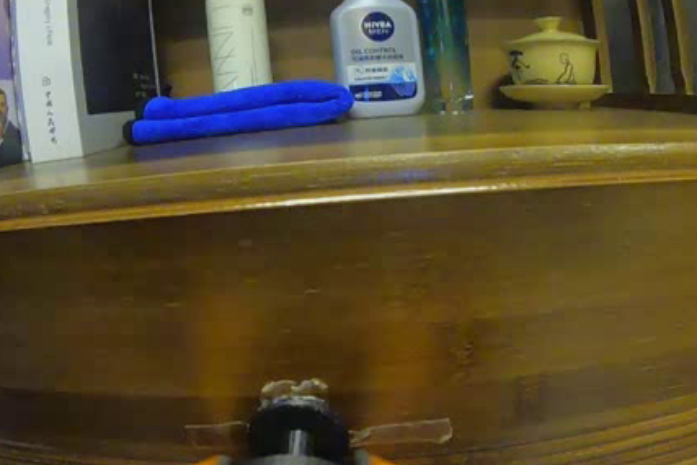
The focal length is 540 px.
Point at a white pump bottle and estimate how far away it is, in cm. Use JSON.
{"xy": [235, 20], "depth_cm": 34.2}
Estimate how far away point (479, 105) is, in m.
0.446
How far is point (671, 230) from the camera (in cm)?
11.7
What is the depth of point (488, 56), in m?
0.433
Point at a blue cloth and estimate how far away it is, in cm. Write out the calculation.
Pixel: (229, 113)
Edges: (129, 123), (350, 97)
Apparent size = sqrt((350 - 129)^2 + (123 - 97)^2) = 223 px
True size: about 13.4 cm
Distance from the camera = focal length * true size / apparent size = 540 * 13.4 / 223 = 32.4 cm
